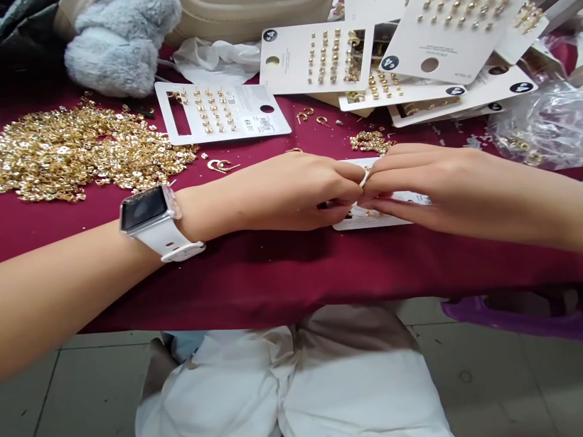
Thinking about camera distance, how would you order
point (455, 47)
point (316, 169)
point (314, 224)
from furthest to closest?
point (455, 47)
point (314, 224)
point (316, 169)

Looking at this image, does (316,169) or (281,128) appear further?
(281,128)

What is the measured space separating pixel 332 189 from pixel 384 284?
116 millimetres

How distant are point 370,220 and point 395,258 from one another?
0.148 ft

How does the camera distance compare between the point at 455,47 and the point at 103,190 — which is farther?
the point at 455,47

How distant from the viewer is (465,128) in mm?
268

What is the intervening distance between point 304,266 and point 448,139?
0.247 meters

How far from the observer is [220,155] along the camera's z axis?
18.9 cm

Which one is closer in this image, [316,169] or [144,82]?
[316,169]

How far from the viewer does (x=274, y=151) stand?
0.655ft

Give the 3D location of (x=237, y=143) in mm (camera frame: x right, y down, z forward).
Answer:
(-49, -91, 194)

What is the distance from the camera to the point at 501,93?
20.0 centimetres

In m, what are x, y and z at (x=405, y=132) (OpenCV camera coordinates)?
(0.123, -0.125, 0.245)

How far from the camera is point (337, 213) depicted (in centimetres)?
16.8

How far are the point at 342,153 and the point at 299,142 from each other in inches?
1.78

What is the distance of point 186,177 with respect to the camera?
175mm

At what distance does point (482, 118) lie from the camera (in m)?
0.281

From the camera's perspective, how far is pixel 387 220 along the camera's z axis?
19.4 cm

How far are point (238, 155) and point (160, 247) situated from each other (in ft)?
0.416

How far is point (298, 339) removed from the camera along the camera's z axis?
0.308m

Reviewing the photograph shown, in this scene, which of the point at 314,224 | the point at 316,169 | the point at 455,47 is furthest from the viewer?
the point at 455,47

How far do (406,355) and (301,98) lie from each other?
41.0 cm

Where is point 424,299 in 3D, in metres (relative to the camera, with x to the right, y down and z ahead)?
(0.536, 0.433, 0.993)
